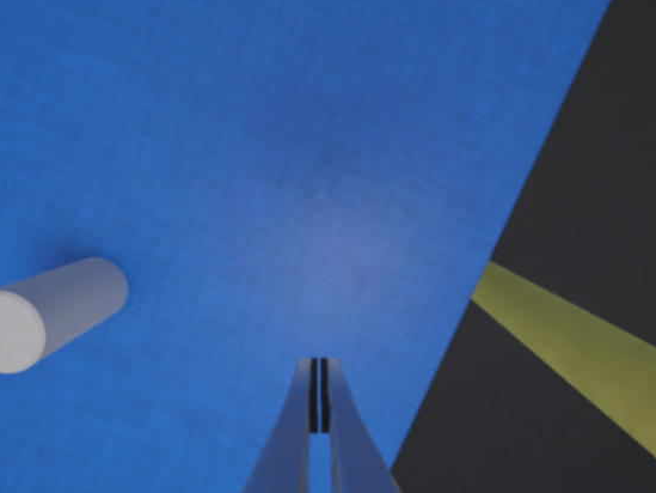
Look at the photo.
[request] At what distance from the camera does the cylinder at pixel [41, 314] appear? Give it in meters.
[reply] I'd estimate 0.182 m.
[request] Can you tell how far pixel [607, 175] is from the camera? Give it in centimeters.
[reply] The depth is 116.0 cm.
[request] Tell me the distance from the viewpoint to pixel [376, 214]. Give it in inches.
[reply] It's 9.8 in away.
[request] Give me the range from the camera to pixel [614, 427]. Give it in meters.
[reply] About 1.283 m from the camera.
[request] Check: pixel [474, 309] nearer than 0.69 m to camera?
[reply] No
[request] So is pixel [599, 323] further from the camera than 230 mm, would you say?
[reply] Yes
